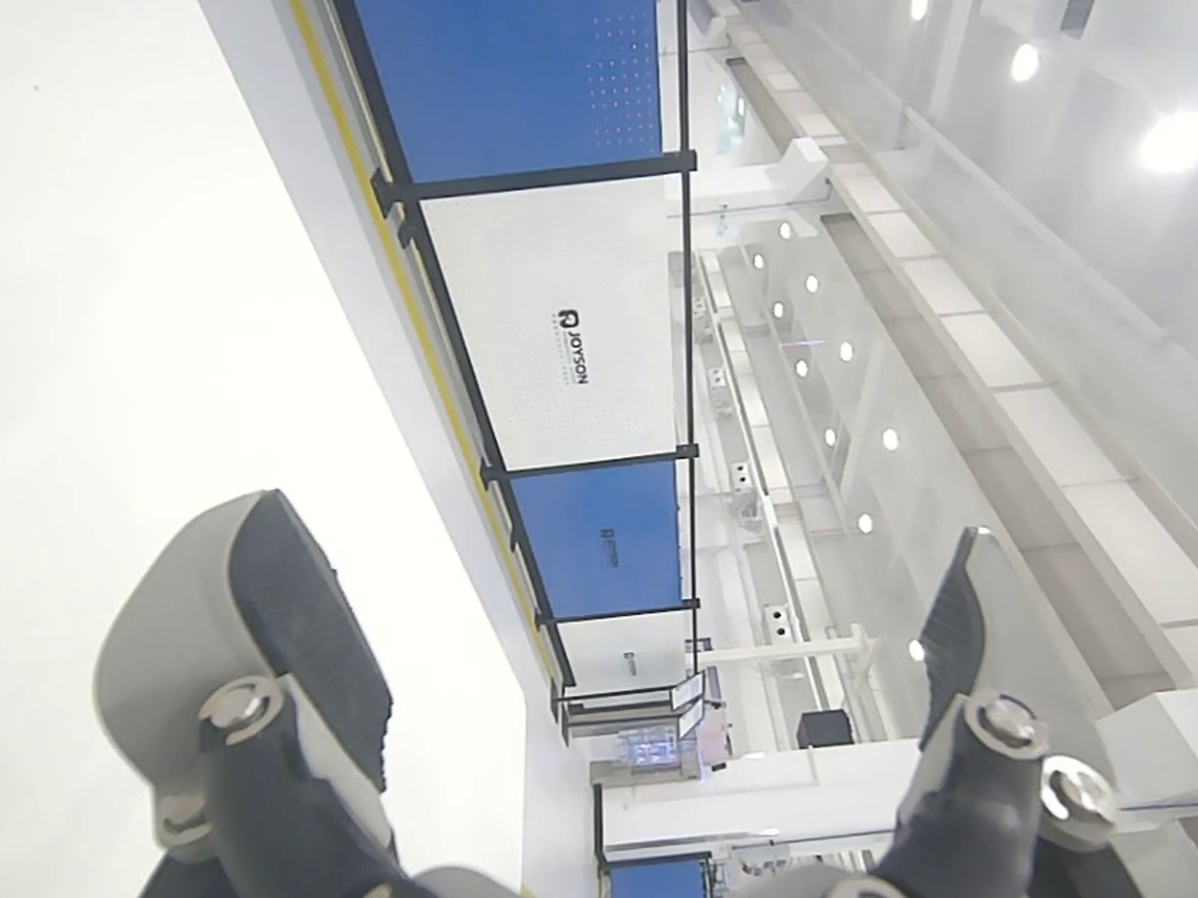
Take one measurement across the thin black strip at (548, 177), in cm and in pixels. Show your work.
True size: about 100.8 cm
Endpoints: (394, 195), (696, 160)
Size in the image = sqrt((696 - 394)^2 + (195 - 160)^2) = 304 px
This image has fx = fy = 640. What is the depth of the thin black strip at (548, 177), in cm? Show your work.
Depth = focal length * true size / size in the image = 640 * 100.8 / 304 = 212.2 cm
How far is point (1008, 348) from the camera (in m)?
5.522
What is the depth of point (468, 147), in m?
2.053
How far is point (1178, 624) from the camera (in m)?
3.948
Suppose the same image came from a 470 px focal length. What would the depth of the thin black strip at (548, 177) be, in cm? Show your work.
Depth = focal length * true size / size in the image = 470 * 100.8 / 304 = 155.8 cm
